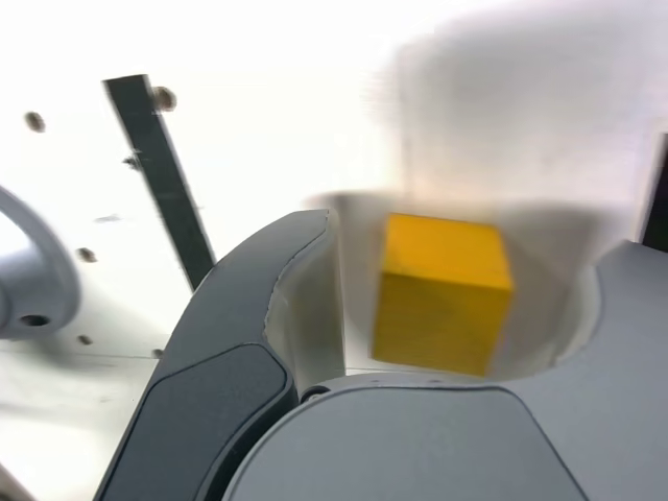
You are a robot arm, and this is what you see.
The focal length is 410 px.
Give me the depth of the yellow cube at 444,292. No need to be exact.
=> 13 centimetres.
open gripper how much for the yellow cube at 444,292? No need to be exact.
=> 4 centimetres.
